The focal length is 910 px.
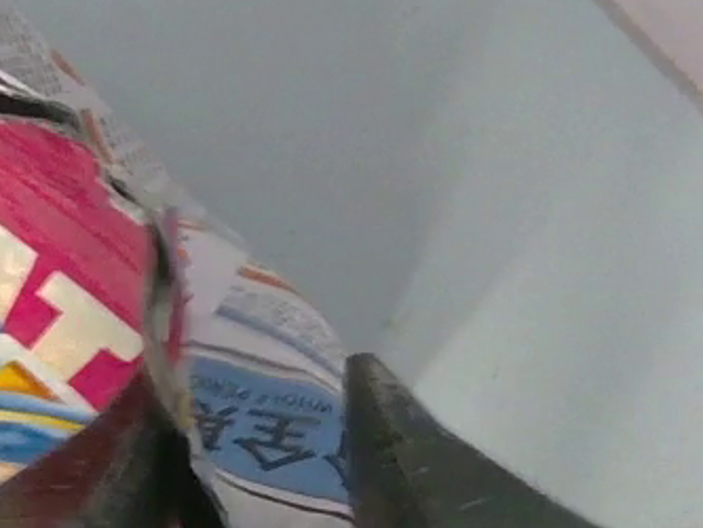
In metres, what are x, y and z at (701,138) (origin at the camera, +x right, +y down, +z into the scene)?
(0.225, -0.081, 0.610)

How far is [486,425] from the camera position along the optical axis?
0.479m

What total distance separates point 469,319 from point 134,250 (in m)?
0.369

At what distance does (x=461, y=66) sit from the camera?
53.1cm

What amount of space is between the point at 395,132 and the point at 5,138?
37.6cm

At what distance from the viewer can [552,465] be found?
19.38 inches

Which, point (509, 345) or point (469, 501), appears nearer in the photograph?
point (469, 501)

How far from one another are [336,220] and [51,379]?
320 millimetres

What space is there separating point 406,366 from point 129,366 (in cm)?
32.8

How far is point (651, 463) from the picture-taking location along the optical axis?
20.62 inches

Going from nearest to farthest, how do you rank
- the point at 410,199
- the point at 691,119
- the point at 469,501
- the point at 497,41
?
the point at 469,501
the point at 410,199
the point at 497,41
the point at 691,119

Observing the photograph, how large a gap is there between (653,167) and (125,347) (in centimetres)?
49.7

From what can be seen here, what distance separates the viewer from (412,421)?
110 millimetres

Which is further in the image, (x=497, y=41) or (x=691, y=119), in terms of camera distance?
(x=691, y=119)

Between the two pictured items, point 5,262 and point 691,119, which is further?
point 691,119

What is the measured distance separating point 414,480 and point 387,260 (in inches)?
15.14

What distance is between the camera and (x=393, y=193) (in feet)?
1.599

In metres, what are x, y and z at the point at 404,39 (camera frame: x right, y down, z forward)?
(0.028, -0.127, 0.518)

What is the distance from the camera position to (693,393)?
0.552m

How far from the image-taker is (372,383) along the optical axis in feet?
0.414

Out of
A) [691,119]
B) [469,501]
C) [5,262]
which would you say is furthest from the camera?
[691,119]

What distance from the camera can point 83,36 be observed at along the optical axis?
1.401 feet

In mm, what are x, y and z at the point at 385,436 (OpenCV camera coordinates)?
(4, 20, 105)
